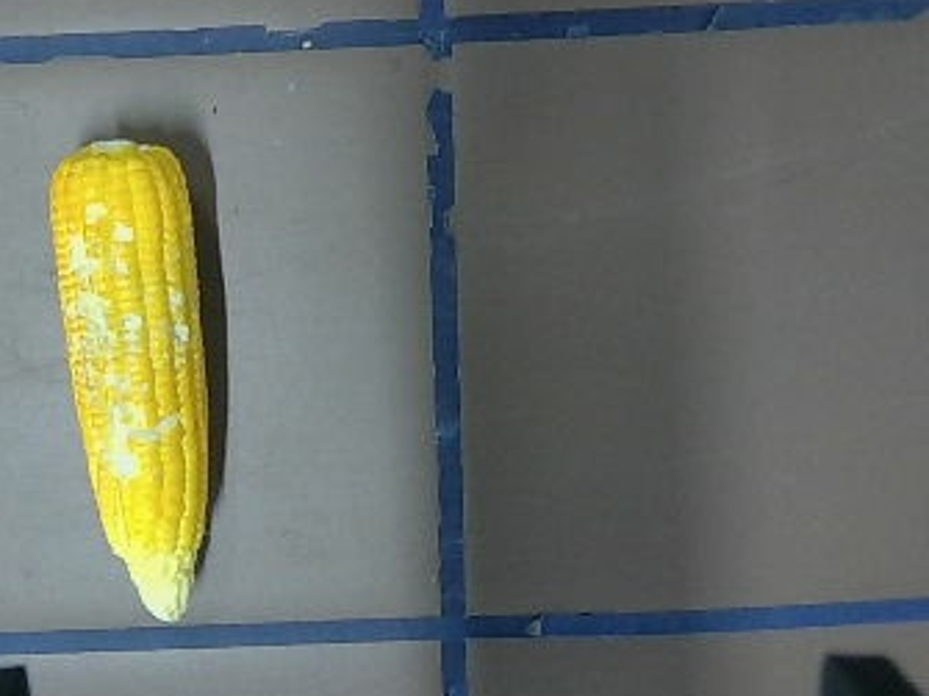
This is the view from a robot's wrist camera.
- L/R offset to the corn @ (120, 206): 3.2 in left
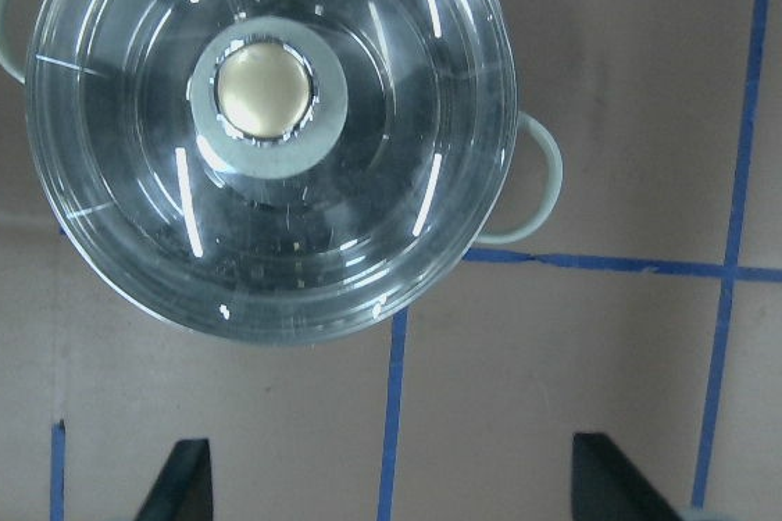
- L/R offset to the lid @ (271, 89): 1.6 in left
